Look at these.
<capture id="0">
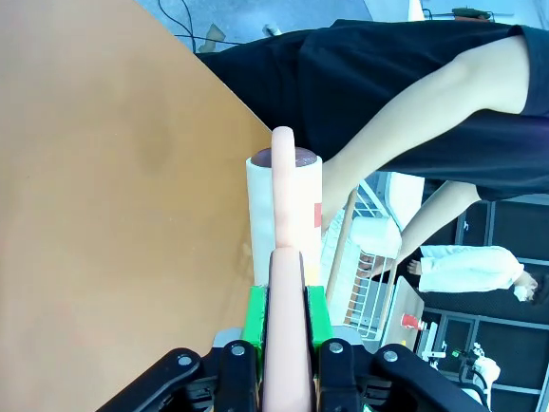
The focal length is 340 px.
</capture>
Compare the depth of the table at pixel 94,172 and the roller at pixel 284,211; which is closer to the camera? The roller is closer to the camera.
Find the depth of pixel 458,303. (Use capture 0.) That's 415.0 centimetres.
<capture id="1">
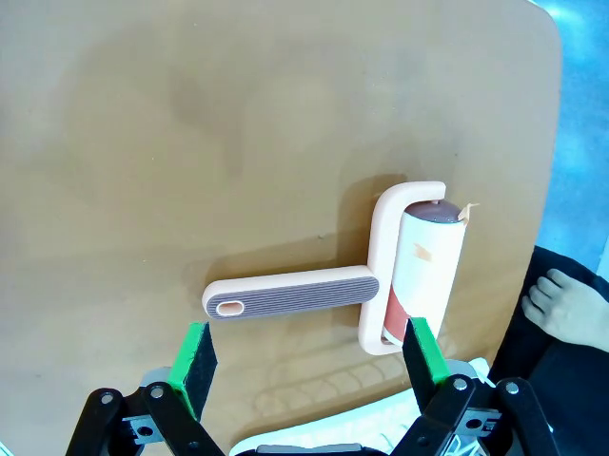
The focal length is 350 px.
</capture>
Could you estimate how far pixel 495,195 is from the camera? It's about 26.1 centimetres away.
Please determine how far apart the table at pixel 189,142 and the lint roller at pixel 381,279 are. They're about 14.2 centimetres apart.
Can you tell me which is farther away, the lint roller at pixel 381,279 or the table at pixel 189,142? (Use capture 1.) That's the lint roller.
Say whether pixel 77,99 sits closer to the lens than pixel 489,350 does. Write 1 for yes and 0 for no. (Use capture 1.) 1
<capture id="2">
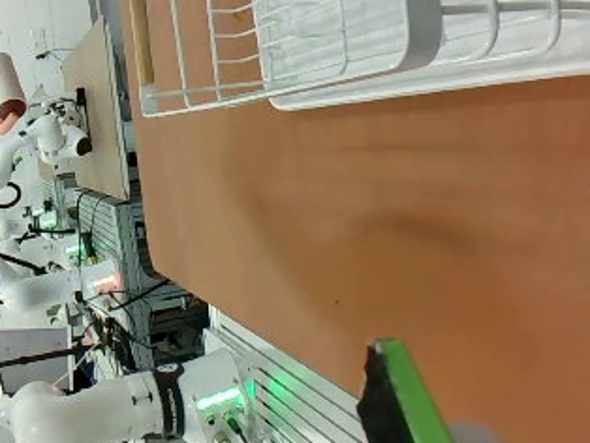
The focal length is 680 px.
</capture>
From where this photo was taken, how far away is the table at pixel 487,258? The depth is 43.6 centimetres.
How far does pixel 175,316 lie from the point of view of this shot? 232.2 centimetres or so.
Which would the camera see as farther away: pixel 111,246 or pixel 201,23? I'd go with pixel 111,246.
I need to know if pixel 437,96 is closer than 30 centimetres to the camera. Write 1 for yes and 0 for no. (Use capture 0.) 0
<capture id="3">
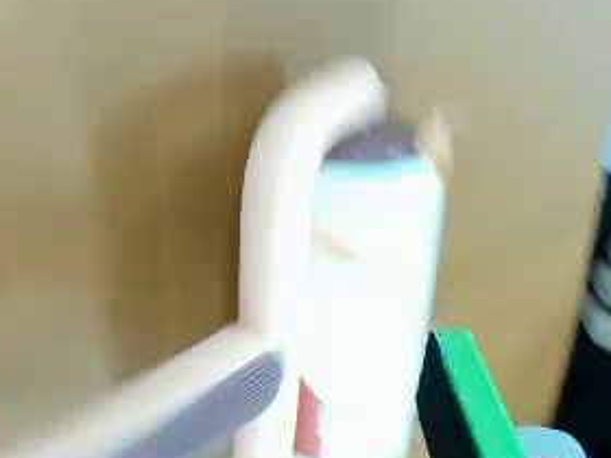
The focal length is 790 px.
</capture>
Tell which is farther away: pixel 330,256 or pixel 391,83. Pixel 391,83 is the farther one.
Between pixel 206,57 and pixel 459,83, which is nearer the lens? It looks like pixel 206,57 is nearer.
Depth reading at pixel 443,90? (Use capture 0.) About 43.0 centimetres from the camera.
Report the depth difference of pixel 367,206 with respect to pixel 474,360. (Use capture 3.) 5.4 centimetres more distance.
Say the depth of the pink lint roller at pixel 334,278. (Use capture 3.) It's roughly 20.0 centimetres from the lens.
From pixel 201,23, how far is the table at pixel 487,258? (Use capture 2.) ~59.1 centimetres
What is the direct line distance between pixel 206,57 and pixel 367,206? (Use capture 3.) Around 5.4 centimetres.
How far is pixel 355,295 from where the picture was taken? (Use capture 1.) It's 21.4 centimetres away.
